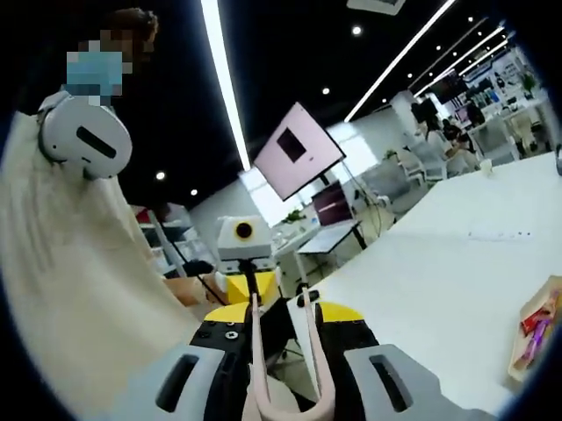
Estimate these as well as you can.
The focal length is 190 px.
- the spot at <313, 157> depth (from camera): 0.89 meters.
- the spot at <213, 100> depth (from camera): 2.29 meters.
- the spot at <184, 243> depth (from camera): 2.32 meters.
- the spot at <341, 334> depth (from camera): 0.07 meters.
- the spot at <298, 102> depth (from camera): 0.74 meters.
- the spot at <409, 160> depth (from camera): 2.79 meters.
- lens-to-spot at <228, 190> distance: 4.80 meters.
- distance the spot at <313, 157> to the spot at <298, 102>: 0.29 meters.
